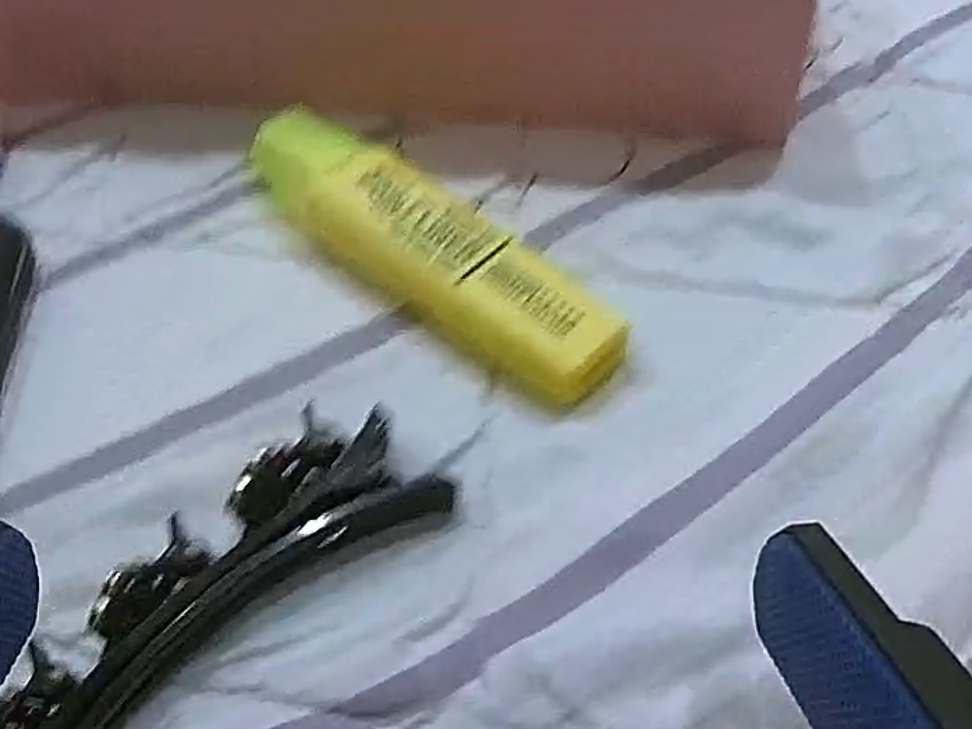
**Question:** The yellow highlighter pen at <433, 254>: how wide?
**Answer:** 3 centimetres

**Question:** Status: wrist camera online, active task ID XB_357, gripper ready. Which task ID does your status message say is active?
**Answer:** XB_357

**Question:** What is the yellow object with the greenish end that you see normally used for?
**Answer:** Marking or highlighting text

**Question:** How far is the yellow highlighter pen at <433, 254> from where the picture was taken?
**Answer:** 17 centimetres

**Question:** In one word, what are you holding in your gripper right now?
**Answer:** Nothing

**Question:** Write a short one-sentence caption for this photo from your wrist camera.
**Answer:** A yellow highlighter and a dark, shiny ornamented item lie on a white cloth with purple-grey stripes.

